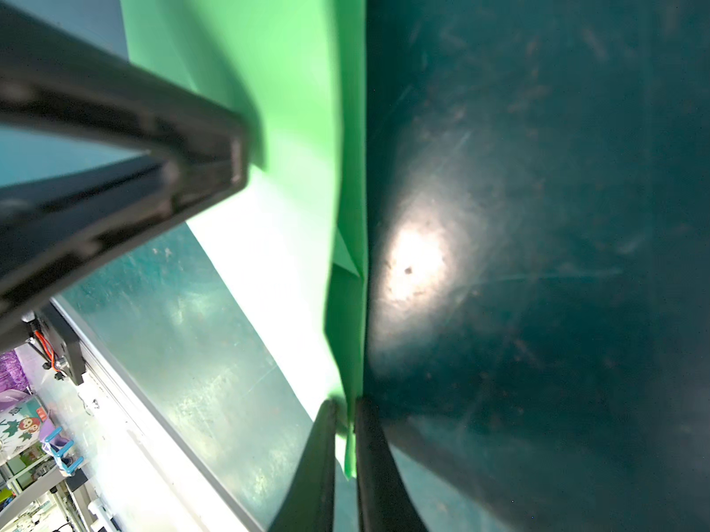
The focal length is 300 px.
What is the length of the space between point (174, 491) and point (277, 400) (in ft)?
0.72

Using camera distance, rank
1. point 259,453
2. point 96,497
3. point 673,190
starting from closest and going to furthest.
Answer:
point 673,190 < point 259,453 < point 96,497

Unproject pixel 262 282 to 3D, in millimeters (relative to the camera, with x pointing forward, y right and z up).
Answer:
(98, -31, -5)

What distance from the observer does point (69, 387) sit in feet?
1.21

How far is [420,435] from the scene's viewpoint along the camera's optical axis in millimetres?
90

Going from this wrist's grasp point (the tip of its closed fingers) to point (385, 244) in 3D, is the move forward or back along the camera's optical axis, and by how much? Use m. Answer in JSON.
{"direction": "back", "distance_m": 0.023}

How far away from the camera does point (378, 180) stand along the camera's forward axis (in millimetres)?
69

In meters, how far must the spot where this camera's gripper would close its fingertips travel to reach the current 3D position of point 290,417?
0.04

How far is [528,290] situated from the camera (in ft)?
0.20

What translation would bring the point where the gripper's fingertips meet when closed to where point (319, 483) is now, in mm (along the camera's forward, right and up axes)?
(-31, -2, 2)

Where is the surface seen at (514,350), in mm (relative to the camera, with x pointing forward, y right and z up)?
(67, 34, -17)

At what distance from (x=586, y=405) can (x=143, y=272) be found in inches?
7.24

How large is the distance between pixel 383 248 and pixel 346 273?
0.01 metres

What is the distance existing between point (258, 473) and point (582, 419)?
154 millimetres

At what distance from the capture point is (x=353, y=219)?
0.07 m

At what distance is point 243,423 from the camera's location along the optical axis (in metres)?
0.15

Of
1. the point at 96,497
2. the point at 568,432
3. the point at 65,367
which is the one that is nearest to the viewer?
the point at 568,432

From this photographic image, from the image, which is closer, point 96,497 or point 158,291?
point 158,291

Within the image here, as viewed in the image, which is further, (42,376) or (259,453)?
(42,376)

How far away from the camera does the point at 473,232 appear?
62 millimetres

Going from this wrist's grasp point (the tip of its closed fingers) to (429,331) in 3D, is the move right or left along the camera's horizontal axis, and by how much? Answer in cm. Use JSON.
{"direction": "right", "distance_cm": 2.4}

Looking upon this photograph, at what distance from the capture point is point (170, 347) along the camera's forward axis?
0.17 meters

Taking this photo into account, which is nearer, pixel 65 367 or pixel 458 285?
pixel 458 285

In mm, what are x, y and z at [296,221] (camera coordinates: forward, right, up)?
(79, -16, 12)

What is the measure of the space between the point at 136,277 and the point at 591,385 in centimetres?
19.6

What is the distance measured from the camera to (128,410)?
257mm

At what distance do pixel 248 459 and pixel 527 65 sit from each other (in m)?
0.19
